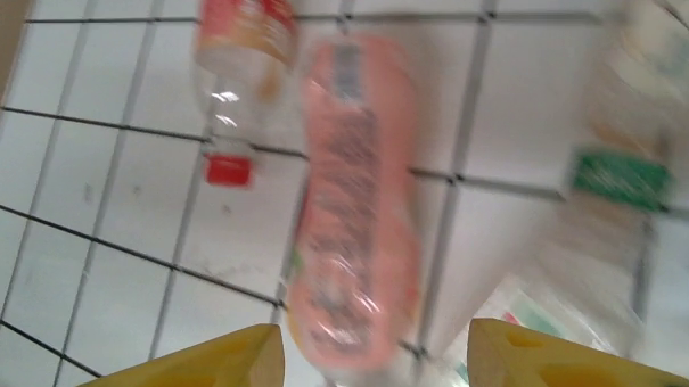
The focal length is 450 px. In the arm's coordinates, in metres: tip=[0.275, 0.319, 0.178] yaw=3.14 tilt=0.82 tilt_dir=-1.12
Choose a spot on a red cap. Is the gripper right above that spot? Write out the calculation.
Red cap: pixel (226, 170)
Spot straight below the gripper: (505, 312)
Offset right in the image ≈ -0.154 m
Offset up in the image ≈ 0.088 m
Image right, in the arm's axes = (cos(yaw), sin(yaw)) = (cos(3.14), sin(3.14)) = (-1.000, 0.002)
Image up, in the arm's axes = (-sin(yaw), cos(yaw)) = (-0.002, -1.000)
Move = offset right × image right + offset up × image up = -0.154 × (-1.000, 0.002) + 0.088 × (-0.002, -1.000) = (0.154, -0.088) m
Target = tip + move = (0.275, 0.319) + (0.154, -0.088) = (0.429, 0.231) m
Distance to move = √(0.154² + (-0.088)²) = 0.177 m
Lined up (within 0.02 m)? 0.177 ≥ 0.02, so no
